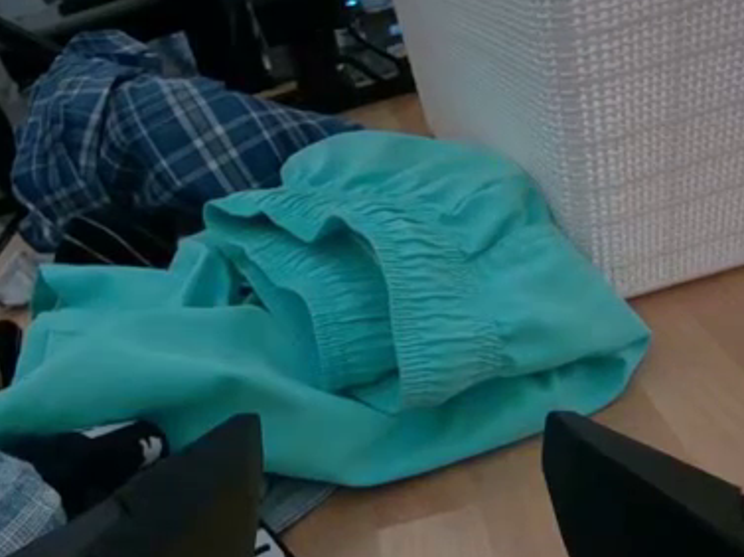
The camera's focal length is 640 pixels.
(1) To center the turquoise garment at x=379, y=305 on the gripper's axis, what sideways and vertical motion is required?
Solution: right by 0.6 cm; down by 3.5 cm
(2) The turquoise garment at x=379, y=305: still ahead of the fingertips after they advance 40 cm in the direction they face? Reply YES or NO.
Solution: NO
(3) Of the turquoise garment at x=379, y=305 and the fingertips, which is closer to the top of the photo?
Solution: the turquoise garment at x=379, y=305
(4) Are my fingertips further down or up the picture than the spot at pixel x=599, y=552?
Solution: up
